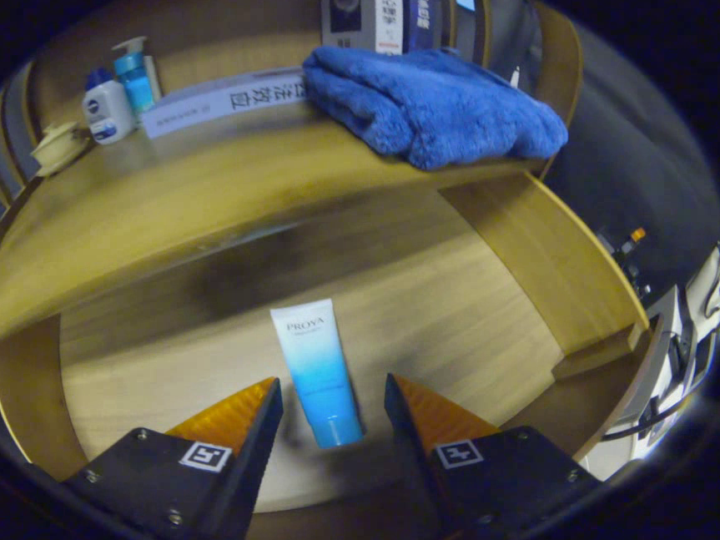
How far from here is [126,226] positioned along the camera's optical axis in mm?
94

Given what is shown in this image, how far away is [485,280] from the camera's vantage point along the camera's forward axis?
9.59 inches

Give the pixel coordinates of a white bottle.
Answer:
(107,110)

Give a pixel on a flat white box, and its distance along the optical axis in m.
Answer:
(222,102), 0.177 m

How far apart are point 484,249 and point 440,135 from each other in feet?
0.622

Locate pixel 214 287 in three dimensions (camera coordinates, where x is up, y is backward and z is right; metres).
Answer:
(-0.016, -0.208, -0.122)

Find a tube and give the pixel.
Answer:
(318, 369)

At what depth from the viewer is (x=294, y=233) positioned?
0.252 m

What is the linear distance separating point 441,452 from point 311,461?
0.130 meters

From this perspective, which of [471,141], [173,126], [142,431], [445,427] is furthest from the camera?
[173,126]

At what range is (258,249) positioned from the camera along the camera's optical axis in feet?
0.775

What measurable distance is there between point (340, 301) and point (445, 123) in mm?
163

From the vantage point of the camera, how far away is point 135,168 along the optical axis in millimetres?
129

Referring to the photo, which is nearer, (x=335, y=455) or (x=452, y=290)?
(x=335, y=455)

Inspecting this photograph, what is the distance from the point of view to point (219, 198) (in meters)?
0.107

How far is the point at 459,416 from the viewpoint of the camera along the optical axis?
93 millimetres

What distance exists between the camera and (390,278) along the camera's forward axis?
23.4 cm

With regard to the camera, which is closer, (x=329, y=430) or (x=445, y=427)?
(x=445, y=427)

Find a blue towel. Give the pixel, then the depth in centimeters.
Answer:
(430, 106), 10.1 centimeters

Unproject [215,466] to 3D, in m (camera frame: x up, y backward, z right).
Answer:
(-0.064, -0.049, -0.039)

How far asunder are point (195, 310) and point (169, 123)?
195 millimetres

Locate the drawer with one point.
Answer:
(531,252)

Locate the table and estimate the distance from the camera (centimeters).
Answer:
(130,210), 10.1 centimeters
